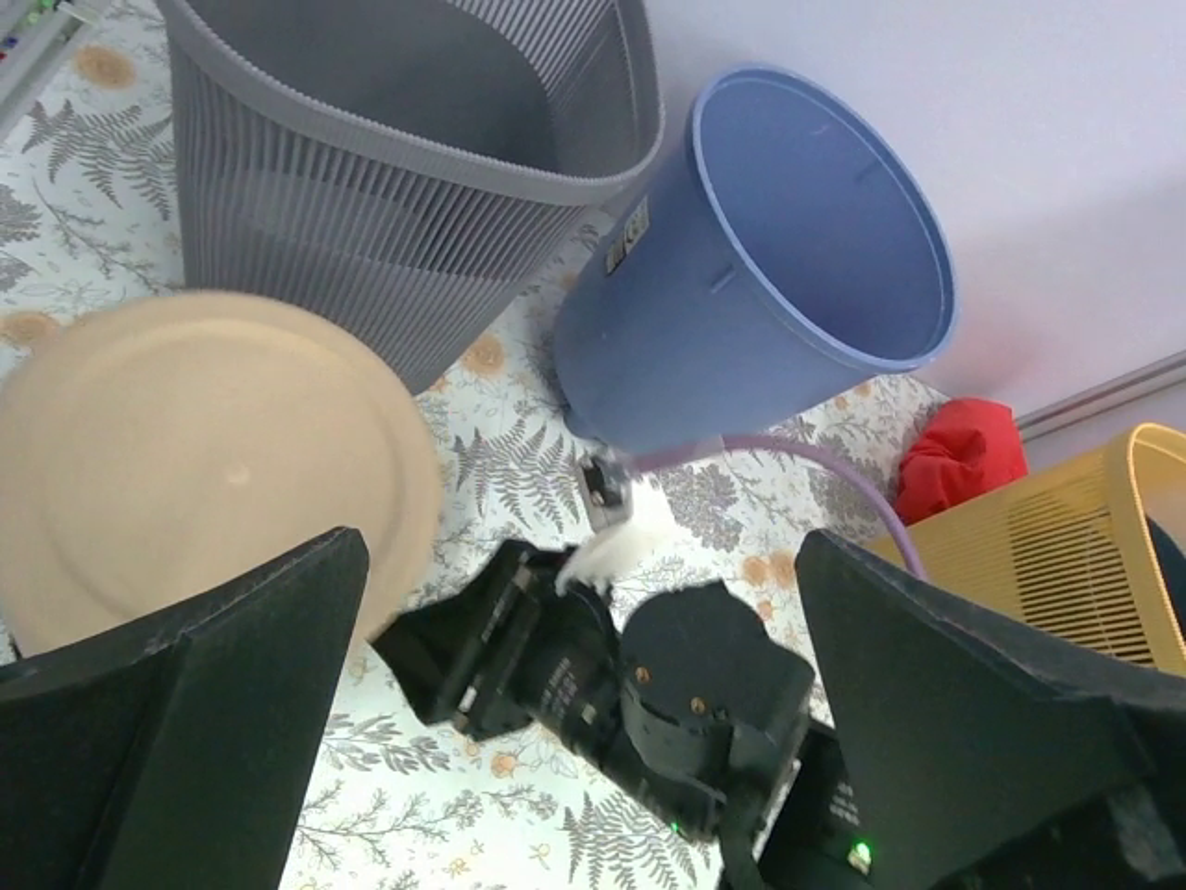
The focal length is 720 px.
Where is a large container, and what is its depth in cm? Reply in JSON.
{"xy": [390, 158], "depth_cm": 30.8}
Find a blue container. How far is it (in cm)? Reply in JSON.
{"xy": [690, 338], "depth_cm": 49.1}
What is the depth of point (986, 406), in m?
0.899
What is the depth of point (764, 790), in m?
0.268
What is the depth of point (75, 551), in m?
0.233
